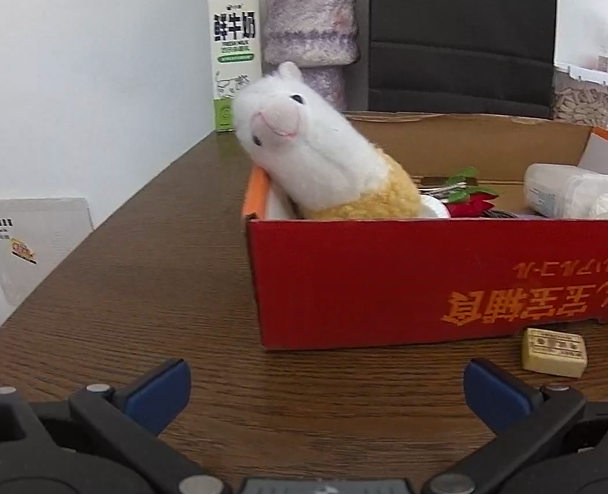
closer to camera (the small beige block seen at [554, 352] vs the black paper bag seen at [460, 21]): The small beige block.
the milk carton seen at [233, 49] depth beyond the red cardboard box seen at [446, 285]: 37 centimeters.
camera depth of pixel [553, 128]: 36 centimeters.
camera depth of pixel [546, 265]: 18 centimeters.
